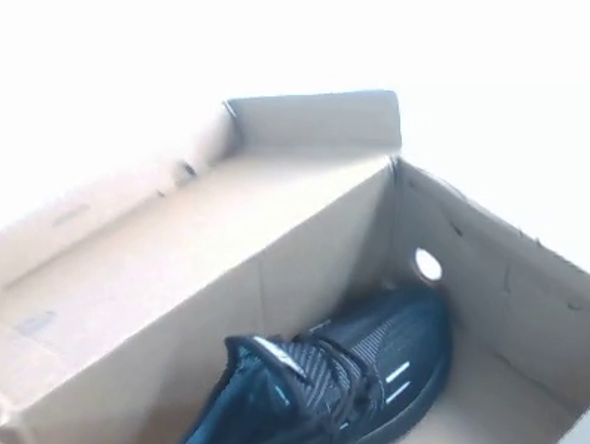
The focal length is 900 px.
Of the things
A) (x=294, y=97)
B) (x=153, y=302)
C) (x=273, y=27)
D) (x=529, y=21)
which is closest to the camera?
(x=153, y=302)

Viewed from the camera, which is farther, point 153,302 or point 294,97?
point 294,97

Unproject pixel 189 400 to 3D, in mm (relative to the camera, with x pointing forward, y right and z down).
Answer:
(564, -66, 111)

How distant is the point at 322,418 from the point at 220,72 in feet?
1.085

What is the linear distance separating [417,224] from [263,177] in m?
0.116

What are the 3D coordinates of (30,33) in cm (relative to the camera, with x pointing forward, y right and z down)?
(61.0, -17.2, -12.3)

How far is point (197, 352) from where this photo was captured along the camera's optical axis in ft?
1.782

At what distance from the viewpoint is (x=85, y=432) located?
1.690 ft

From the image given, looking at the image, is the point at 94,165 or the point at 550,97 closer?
the point at 94,165

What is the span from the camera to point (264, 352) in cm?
50.6

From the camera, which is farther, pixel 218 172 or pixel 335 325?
pixel 218 172

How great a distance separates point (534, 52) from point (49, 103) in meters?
0.481

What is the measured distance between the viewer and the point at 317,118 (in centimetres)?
64.8

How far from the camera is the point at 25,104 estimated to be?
2.075 feet

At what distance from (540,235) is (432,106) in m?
0.310

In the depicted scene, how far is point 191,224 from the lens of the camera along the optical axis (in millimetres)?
620

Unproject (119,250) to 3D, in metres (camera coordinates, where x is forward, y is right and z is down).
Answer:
(0.631, -0.121, 0.020)

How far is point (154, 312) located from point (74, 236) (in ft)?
0.617

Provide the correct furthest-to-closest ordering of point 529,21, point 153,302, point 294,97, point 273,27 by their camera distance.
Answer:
point 529,21
point 273,27
point 294,97
point 153,302

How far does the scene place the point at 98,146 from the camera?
2.266 feet

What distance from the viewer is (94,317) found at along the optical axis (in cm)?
54.3

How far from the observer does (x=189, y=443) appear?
505mm

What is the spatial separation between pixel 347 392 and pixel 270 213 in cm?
12.8
